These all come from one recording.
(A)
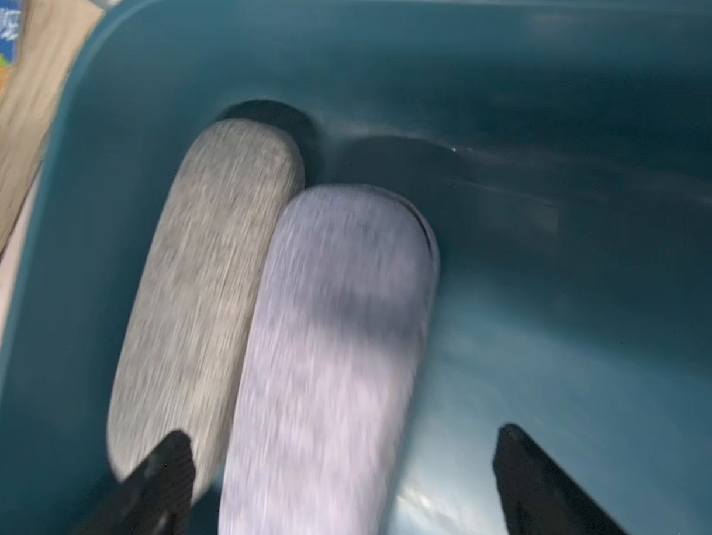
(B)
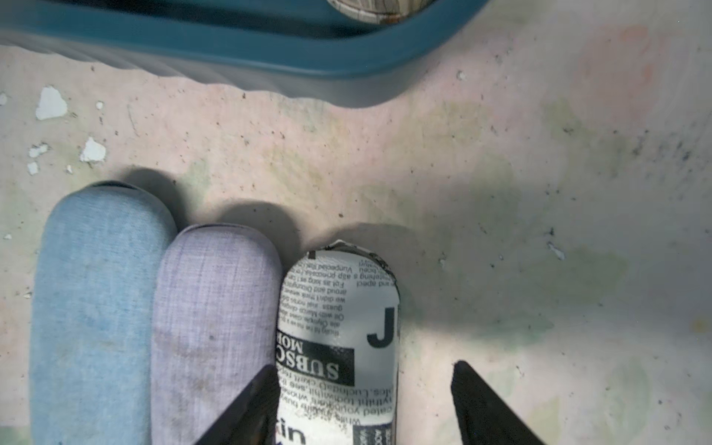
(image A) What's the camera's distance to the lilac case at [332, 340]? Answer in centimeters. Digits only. 13.4
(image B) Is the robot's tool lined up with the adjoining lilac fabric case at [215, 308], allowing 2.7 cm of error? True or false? False.
